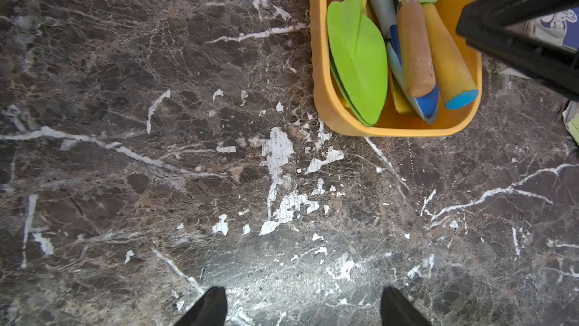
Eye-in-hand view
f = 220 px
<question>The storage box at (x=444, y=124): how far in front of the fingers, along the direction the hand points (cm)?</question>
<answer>15</answer>
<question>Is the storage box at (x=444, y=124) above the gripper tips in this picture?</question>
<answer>yes</answer>
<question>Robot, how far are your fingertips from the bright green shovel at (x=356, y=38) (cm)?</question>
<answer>19</answer>
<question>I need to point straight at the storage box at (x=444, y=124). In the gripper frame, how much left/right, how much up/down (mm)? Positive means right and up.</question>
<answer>[138, 33]</answer>
